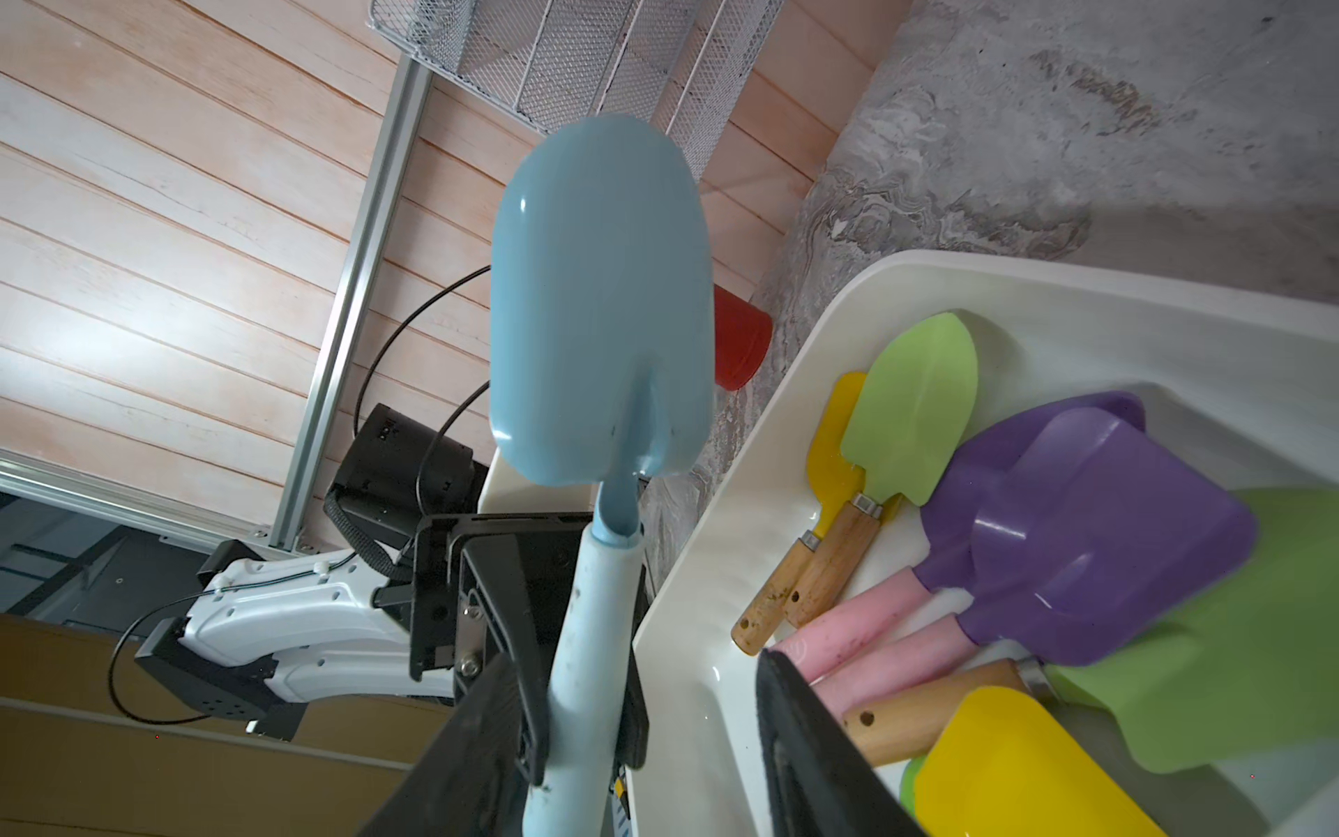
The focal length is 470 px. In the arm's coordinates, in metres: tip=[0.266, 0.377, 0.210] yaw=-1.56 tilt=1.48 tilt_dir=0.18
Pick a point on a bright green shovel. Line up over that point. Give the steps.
Bright green shovel: pixel (1178, 687)
Going straight down, the gripper lands at: (1123, 818)
Error right in the picture ≈ 0.033 m
Error up in the picture ≈ 0.025 m
Picture right, in the arm's axes = (cos(yaw), sin(yaw)) = (cos(-1.56), sin(-1.56)) = (0.011, -1.000)
Picture up, in the arm's axes = (-sin(yaw), cos(yaw)) = (1.000, 0.011)
Move = error right * picture right + error up * picture up = 0.033 * (0.011, -1.000) + 0.025 * (1.000, 0.011) = (0.025, -0.033) m
New position = tip + move = (0.266, 0.377) + (0.025, -0.033) = (0.291, 0.344) m
Distance to move = sqrt(0.025^2 + (-0.033)^2) = 0.041 m
Already lined up (within 0.02 m)? 0.041 >= 0.02, so no
